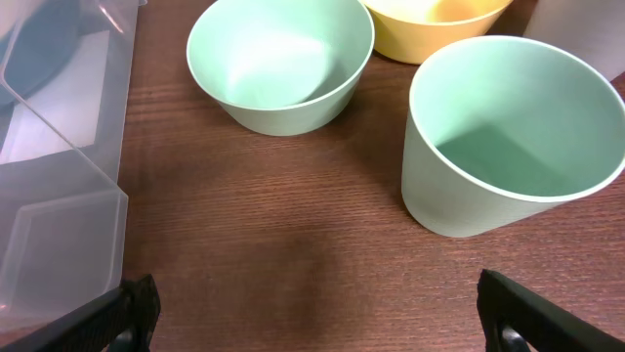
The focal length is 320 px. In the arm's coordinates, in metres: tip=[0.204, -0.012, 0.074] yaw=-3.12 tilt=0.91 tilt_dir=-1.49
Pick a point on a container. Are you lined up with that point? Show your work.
Container: pixel (65, 147)
Where the gripper would land if lowered vertically: (321, 312)
Offset right in the picture: about -0.137 m
Offset up in the picture: about 0.080 m
Picture right, in the arm's axes = (cos(yaw), sin(yaw)) = (cos(-3.12), sin(-3.12)) = (-1.000, -0.022)
Picture up, in the arm's axes = (-sin(yaw), cos(yaw)) = (0.022, -1.000)
Move = offset right * picture right + offset up * picture up = -0.137 * (-1.000, -0.022) + 0.080 * (0.022, -1.000) = (0.139, -0.077) m
Target = tip + move = (0.204, -0.012) + (0.139, -0.077) = (0.343, -0.089) m
Distance to move = sqrt(0.139^2 + (-0.077)^2) = 0.159 m
Lined up (within 0.02 m)? 0.159 >= 0.02, so no
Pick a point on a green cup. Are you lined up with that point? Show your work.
Green cup: pixel (278, 52)
Where the gripper would land if lowered vertically: (321, 312)
Offset right in the picture: about -0.032 m
Offset up in the picture: about 0.190 m
Picture right, in the arm's axes = (cos(yaw), sin(yaw)) = (cos(-3.12), sin(-3.12)) = (-1.000, -0.022)
Picture up, in the arm's axes = (-sin(yaw), cos(yaw)) = (0.022, -1.000)
Move = offset right * picture right + offset up * picture up = -0.032 * (-1.000, -0.022) + 0.190 * (0.022, -1.000) = (0.036, -0.189) m
Target = tip + move = (0.204, -0.012) + (0.036, -0.189) = (0.240, -0.201) m
Distance to move = sqrt(0.036^2 + (-0.189)^2) = 0.192 m
Lined up (within 0.02 m)? 0.192 >= 0.02, so no
